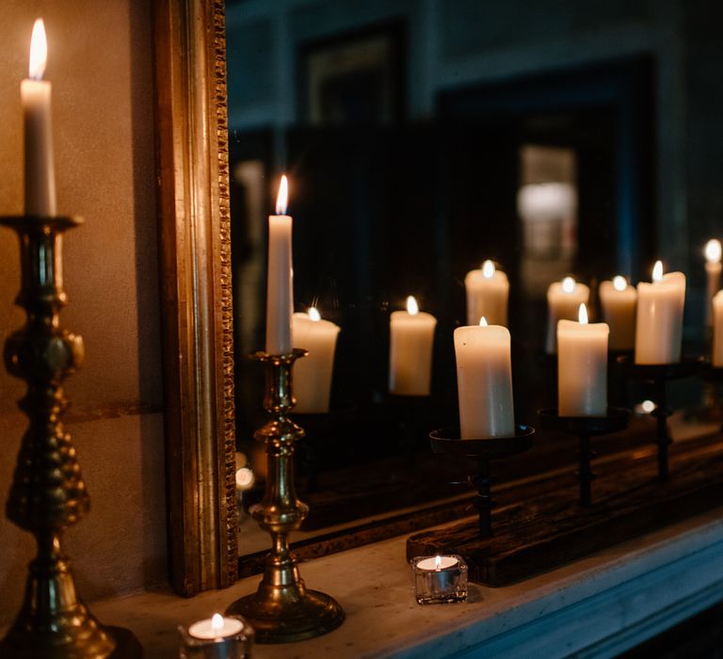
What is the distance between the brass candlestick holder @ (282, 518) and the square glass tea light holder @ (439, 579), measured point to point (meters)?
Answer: Roughly 0.16 m
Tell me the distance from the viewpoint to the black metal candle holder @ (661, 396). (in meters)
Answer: Roughly 1.46 m
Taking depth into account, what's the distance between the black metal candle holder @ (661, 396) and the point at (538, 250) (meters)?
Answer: Roughly 0.29 m
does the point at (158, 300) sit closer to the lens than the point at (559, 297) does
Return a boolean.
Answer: True
